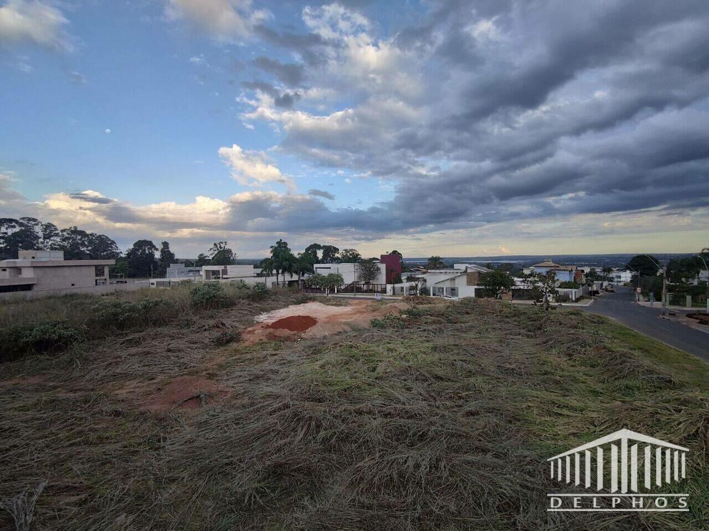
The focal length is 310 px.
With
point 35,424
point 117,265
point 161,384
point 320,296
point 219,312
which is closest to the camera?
point 35,424

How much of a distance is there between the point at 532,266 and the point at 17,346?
2613 inches

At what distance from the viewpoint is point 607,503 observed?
281 cm

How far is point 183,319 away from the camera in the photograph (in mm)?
11594

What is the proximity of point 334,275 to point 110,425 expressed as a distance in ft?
115

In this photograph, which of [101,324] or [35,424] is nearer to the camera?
[35,424]

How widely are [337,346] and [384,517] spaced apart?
17.0ft

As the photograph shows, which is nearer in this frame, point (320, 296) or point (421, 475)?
point (421, 475)

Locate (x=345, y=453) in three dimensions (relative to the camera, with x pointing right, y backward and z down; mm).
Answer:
(-104, -3557, 2142)

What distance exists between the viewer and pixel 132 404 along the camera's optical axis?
532cm

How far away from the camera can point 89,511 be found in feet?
9.40

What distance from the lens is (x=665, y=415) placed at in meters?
3.91

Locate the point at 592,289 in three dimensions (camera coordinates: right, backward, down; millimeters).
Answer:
(33466, -43688, 3382)

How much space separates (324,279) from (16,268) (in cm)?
2785

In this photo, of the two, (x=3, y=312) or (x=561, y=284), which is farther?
(x=561, y=284)

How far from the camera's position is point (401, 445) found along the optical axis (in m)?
3.57

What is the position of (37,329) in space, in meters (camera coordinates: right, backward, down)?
(-8.05, -7.92, 1.63)

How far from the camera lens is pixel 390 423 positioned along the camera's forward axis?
4039 millimetres

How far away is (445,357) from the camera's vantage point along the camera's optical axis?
6684mm

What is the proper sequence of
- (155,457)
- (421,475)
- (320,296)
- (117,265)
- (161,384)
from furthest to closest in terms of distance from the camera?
1. (117,265)
2. (320,296)
3. (161,384)
4. (155,457)
5. (421,475)

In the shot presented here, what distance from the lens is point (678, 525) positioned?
2.56m

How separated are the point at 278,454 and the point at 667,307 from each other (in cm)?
3287

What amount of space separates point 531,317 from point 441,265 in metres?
55.6
